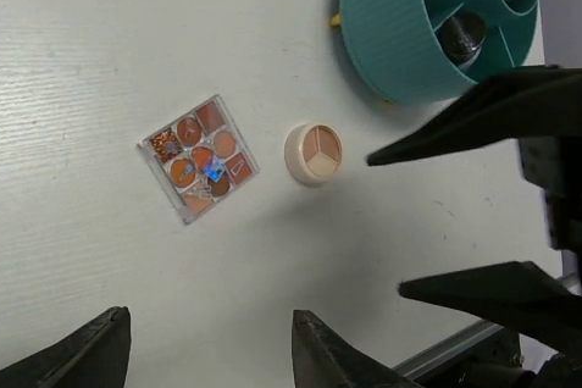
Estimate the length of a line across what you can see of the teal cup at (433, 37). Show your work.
Physical size ~ 15.4 cm
Endpoints: (342, 37), (532, 37)
Apparent size = 532 - 342 = 190 px
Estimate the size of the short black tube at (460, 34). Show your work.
Physical size ~ 3.1 cm
Endpoints: (446, 20), (478, 52)
Apparent size = sqrt((478 - 446)**2 + (52 - 20)**2) = 45 px
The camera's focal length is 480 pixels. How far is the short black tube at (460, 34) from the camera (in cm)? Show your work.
Distance = focal length * physical size / apparent size = 480 * 3.1 / 45 = 33.1 cm
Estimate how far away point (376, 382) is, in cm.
8.7
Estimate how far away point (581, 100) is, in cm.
17.1
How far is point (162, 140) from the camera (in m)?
0.328
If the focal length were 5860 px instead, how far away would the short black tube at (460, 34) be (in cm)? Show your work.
Distance = focal length * physical size / apparent size = 5860 * 3.1 / 45 = 403.7 cm
